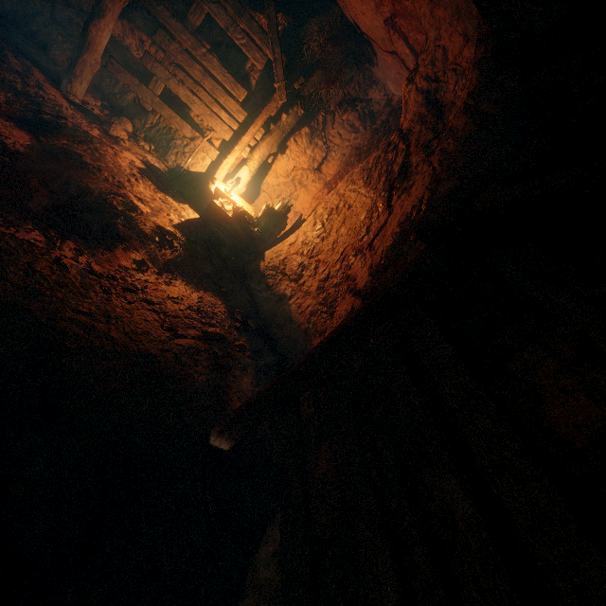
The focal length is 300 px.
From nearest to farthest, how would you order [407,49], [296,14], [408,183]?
[408,183] → [407,49] → [296,14]

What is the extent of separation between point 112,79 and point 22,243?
577 cm

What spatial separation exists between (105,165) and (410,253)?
491 cm

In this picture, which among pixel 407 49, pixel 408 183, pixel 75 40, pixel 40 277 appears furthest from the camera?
pixel 75 40

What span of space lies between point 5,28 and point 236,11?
4.43 meters

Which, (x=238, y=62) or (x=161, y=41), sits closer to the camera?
(x=161, y=41)

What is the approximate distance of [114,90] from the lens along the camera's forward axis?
6.71 m

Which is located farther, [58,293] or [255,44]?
[255,44]

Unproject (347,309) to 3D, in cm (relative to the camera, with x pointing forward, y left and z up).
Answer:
(345, -51, -7)

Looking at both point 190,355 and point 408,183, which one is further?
point 408,183

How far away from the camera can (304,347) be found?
4.41m

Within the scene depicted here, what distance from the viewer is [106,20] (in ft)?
17.7

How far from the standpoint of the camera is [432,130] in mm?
3959

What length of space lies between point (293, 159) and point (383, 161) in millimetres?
3527

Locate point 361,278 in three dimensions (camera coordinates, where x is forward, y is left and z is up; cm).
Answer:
(356, -68, 28)

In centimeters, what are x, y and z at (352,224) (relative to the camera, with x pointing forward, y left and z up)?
(451, -74, 116)

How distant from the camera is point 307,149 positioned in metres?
7.27

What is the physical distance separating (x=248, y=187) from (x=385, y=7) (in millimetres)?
4648

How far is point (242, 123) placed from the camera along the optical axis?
6609 mm

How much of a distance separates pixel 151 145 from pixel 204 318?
16.4 feet

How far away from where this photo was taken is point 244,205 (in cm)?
689

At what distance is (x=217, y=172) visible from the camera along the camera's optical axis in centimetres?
690

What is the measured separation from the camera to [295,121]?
6.49 metres
